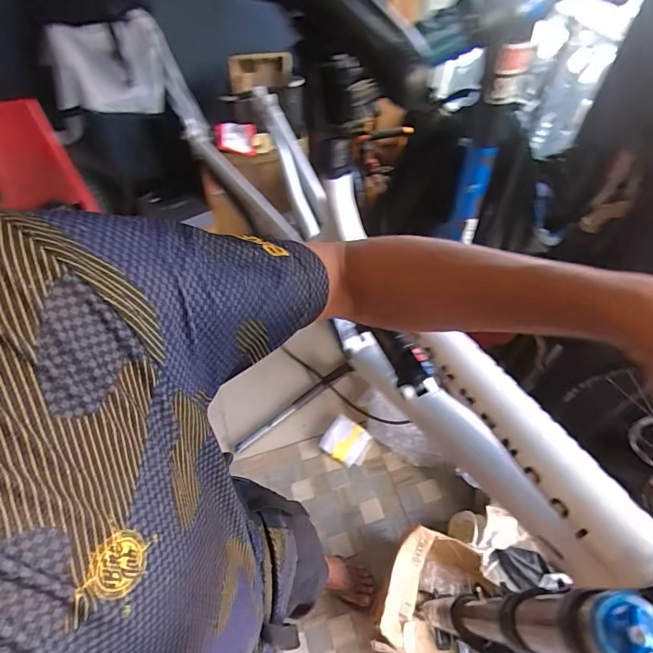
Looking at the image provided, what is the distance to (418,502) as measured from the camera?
142.7 cm

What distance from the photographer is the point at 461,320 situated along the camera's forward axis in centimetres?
32.3

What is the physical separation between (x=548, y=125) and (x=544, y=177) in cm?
106.6

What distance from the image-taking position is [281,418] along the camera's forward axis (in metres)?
1.57

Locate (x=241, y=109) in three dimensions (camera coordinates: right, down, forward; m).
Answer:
(-0.309, -0.789, 1.565)

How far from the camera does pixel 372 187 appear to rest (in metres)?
1.78

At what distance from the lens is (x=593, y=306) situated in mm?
243

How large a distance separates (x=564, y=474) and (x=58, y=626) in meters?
0.35

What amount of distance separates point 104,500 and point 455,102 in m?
1.62

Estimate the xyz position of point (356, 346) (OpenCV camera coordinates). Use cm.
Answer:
(5.1, 3.5, 73.8)

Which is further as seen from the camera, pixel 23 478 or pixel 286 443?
pixel 286 443

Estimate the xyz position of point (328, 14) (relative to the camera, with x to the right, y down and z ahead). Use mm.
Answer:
(2, -258, 355)

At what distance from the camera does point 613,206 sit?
966mm

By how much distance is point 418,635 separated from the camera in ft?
3.92

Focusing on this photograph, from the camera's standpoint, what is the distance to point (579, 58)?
6.292 ft

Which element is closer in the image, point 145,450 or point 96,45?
point 145,450

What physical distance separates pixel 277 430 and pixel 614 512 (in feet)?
4.19

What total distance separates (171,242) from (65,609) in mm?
188

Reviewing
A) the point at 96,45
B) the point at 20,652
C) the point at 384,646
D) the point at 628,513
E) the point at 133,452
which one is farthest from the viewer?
the point at 96,45

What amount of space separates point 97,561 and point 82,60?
5.658 feet

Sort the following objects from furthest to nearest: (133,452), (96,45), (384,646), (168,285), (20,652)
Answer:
(96,45), (384,646), (168,285), (133,452), (20,652)

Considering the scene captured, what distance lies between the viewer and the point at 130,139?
1.67 metres

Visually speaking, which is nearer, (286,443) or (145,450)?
(145,450)
